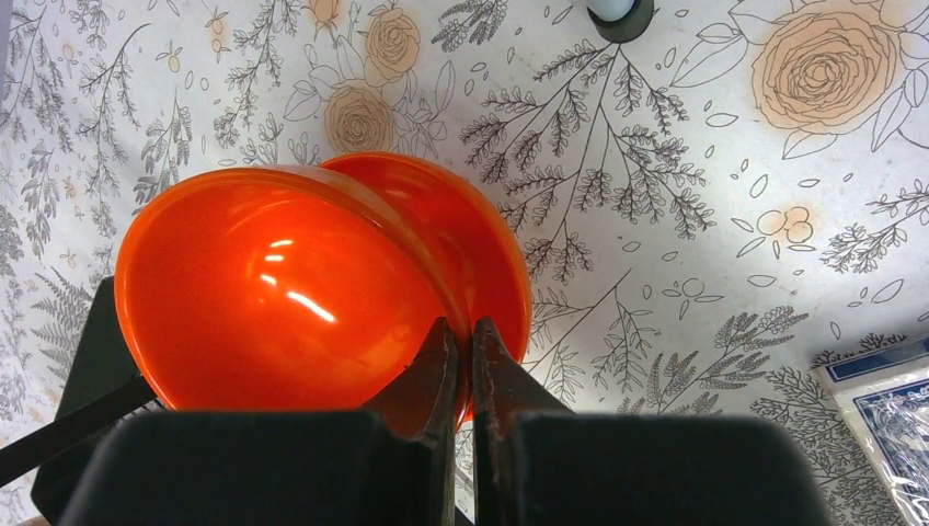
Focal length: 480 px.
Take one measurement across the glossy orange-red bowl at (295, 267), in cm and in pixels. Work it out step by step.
Actual span ~ 12.4 cm
Opposite edges: (118, 307), (522, 263)
Apparent span = sqrt((522 - 118)**2 + (307 - 263)**2) = 406 px
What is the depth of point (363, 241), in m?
0.166
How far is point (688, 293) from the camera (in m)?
0.192
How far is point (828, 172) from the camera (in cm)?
16.1
